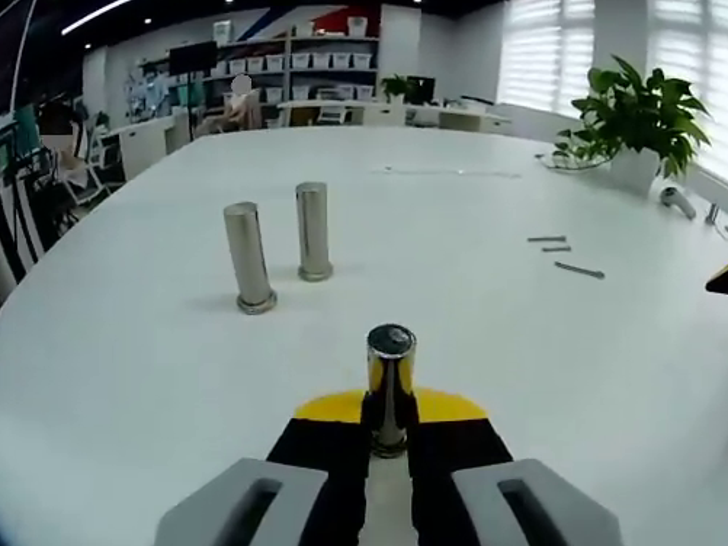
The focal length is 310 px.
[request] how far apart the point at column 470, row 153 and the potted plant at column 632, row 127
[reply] 17.4 inches
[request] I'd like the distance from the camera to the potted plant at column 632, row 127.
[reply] 17.8 inches
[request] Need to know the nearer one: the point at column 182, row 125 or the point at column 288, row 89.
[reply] the point at column 182, row 125
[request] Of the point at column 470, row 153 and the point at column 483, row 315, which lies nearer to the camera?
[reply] the point at column 483, row 315
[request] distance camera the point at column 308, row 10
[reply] 148.2 inches
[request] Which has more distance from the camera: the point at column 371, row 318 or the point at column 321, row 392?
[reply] the point at column 371, row 318
